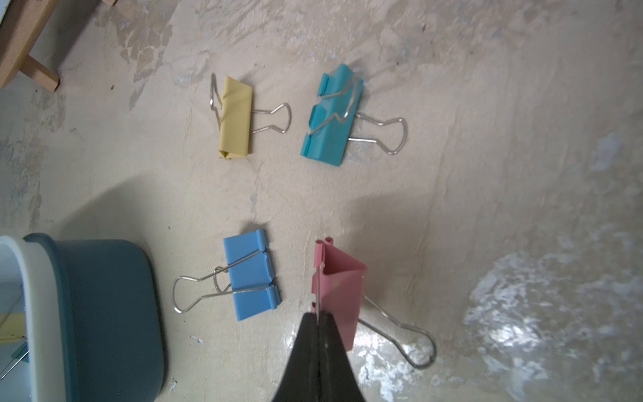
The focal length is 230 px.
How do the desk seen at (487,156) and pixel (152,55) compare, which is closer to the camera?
The desk seen at (487,156)
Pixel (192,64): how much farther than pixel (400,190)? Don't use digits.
Eight centimetres
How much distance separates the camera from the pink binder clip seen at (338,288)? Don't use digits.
Ten centimetres
